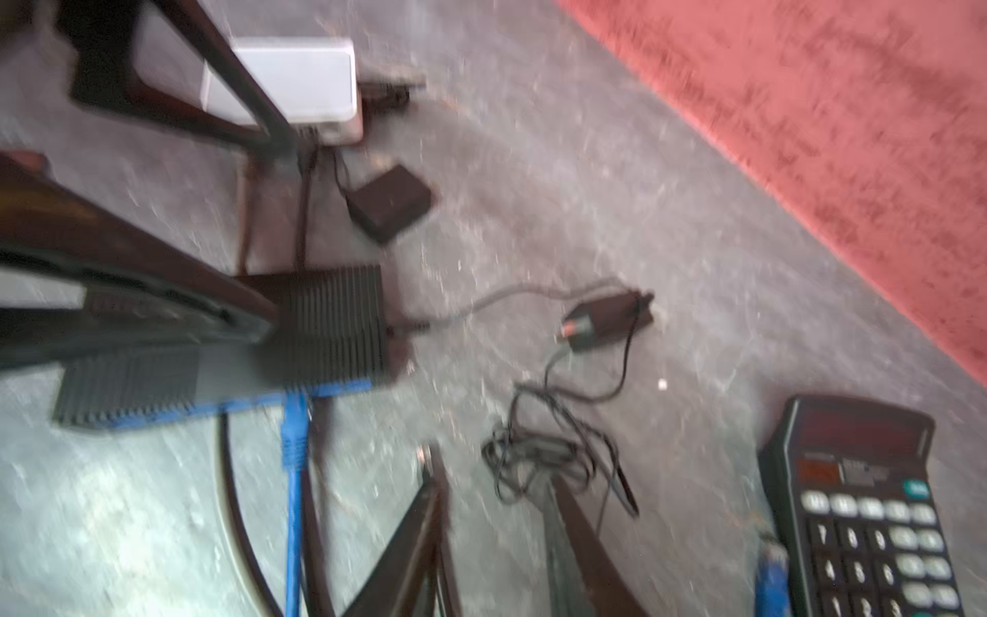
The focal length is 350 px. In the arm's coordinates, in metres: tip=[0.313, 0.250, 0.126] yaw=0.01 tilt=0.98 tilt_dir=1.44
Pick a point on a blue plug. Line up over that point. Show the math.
Blue plug: pixel (296, 427)
Going straight down, the gripper lands at: (441, 499)
Offset right in the picture ≈ -0.077 m
Offset up in the picture ≈ 0.031 m
Picture right, in the arm's axes = (cos(yaw), sin(yaw)) = (cos(0.01), sin(0.01)) = (1.000, 0.010)
Picture up, in the arm's axes = (-sin(yaw), cos(yaw)) = (-0.010, 1.000)
Move = offset right × picture right + offset up × picture up = -0.077 × (1.000, 0.010) + 0.031 × (-0.010, 1.000) = (-0.077, 0.030) m
New position = tip + move = (0.313, 0.250) + (-0.077, 0.030) = (0.236, 0.280) m
Length of the move = √((-0.077)² + 0.030²) = 0.083 m
Already lined up (within 0.02 m)? 0.083 ≥ 0.02, so no
